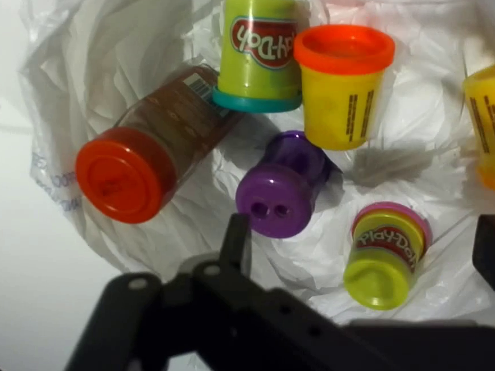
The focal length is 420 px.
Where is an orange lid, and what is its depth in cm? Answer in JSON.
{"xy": [126, 169], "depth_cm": 18.1}
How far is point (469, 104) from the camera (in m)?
0.213
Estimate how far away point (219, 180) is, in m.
0.298
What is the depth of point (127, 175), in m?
0.182
